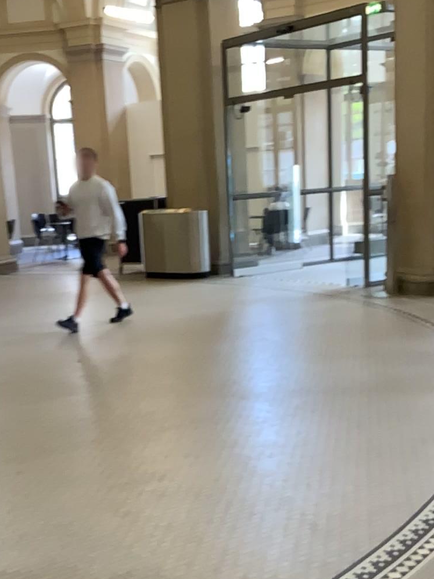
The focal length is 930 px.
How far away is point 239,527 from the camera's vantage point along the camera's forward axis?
12.7 feet

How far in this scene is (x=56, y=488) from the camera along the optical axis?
4.45 meters

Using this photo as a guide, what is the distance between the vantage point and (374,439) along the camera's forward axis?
16.0 ft

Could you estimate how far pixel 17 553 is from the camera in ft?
12.1

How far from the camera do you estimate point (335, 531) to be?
148 inches
